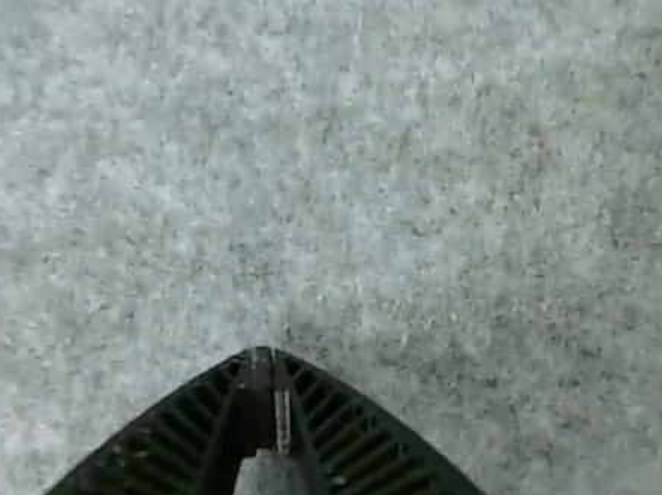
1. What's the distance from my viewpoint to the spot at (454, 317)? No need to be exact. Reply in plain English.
The spot at (454, 317) sits about 13 cm away.
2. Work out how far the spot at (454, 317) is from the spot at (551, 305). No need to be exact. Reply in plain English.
That's roughly 2 cm.
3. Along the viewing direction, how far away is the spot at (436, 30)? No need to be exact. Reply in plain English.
It's 14 cm away.
